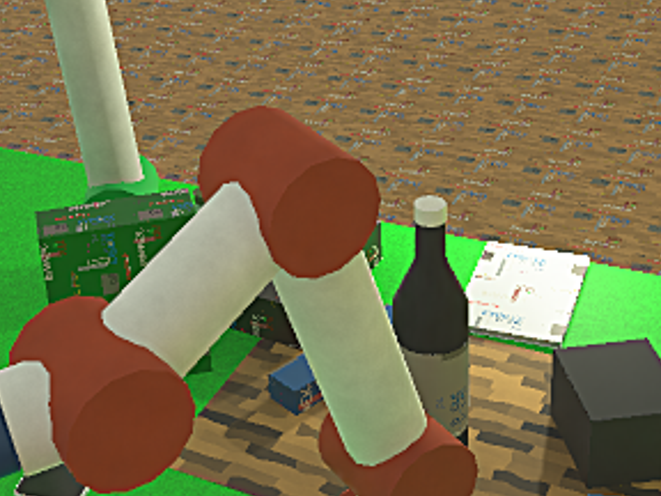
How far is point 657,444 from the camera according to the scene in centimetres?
139.7

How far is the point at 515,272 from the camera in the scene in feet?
5.669

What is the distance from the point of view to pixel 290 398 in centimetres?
151.2

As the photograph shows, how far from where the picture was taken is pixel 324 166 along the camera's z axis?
1007mm

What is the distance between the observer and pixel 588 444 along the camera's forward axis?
1.387 metres

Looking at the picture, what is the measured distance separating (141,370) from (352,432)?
330 millimetres

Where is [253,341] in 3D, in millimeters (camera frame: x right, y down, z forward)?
(-93, 112, 1638)

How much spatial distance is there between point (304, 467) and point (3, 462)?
0.546m

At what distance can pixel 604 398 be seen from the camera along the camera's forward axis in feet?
4.581

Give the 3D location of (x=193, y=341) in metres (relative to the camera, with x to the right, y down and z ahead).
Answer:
(-0.100, 0.068, 0.991)

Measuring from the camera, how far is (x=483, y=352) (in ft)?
5.273

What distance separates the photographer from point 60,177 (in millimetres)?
1993

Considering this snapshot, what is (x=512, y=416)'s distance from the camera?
4.956ft

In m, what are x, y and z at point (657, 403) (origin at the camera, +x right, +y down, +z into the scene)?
(0.318, 0.150, 1.389)
